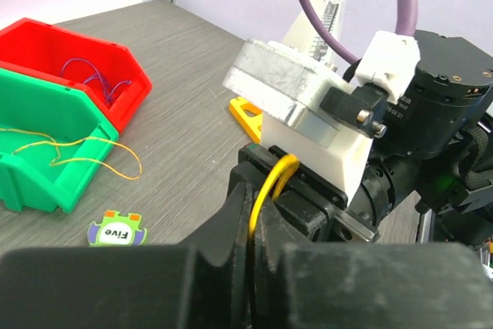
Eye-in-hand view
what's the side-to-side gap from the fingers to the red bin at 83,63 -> left: 9.7 inches
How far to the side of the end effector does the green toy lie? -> left: 5.4 inches
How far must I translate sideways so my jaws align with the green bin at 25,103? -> left: 10.4 inches
